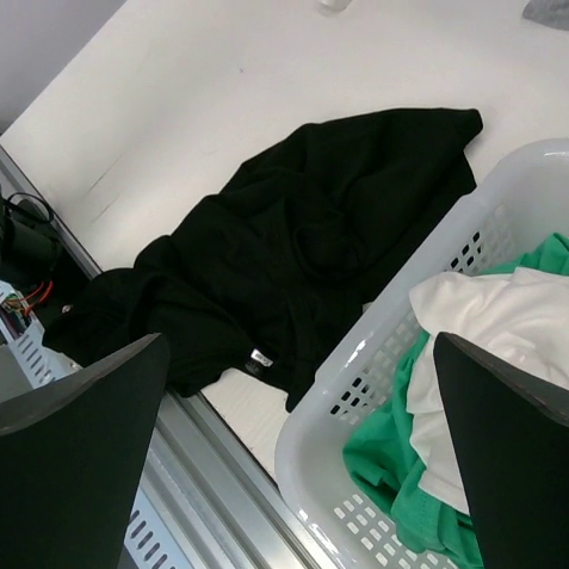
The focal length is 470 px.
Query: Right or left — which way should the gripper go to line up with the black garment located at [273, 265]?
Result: left
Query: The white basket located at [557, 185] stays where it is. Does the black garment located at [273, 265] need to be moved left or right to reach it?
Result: right
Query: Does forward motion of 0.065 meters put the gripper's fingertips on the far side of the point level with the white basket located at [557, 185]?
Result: nope
